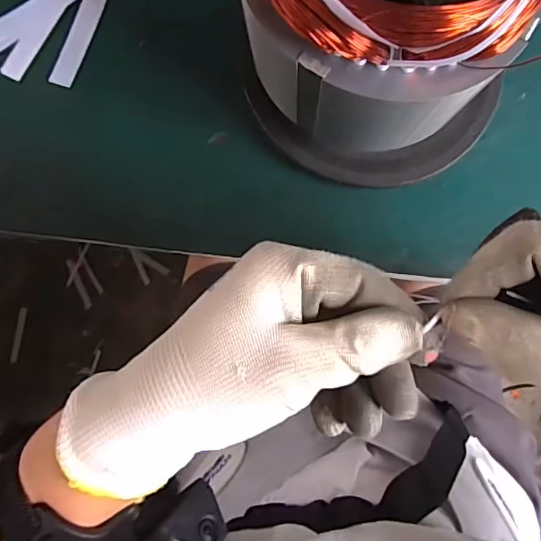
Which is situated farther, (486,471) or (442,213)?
(486,471)

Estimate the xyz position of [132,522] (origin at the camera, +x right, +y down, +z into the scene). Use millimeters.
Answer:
(-61, 115, 264)

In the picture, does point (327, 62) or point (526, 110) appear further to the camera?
point (526, 110)

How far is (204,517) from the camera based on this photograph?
0.855 feet

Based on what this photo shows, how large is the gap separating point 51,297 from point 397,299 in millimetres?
1099

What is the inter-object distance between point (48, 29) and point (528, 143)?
368mm

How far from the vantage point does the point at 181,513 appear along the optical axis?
0.847 feet

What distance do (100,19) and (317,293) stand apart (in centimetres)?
29.3

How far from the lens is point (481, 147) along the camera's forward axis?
1.144 feet

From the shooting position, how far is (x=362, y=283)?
207 millimetres

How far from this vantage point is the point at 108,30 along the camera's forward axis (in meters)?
0.37

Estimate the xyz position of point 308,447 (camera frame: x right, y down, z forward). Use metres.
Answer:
(0.034, 0.138, 0.417)

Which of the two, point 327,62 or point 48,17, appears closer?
point 327,62

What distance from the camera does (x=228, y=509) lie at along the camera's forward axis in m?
0.39

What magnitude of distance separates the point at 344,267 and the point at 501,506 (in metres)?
0.32

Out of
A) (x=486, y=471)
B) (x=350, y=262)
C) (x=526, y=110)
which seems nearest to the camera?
(x=350, y=262)

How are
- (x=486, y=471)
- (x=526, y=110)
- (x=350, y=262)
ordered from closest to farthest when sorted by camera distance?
(x=350, y=262) < (x=526, y=110) < (x=486, y=471)

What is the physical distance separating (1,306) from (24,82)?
91.8cm

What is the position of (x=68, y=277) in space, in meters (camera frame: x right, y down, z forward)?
(-0.427, 0.005, 1.173)

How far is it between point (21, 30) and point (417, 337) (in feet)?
1.16

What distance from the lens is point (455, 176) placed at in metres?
0.35

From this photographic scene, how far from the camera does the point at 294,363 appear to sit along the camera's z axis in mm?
191

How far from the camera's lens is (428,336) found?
0.668 ft
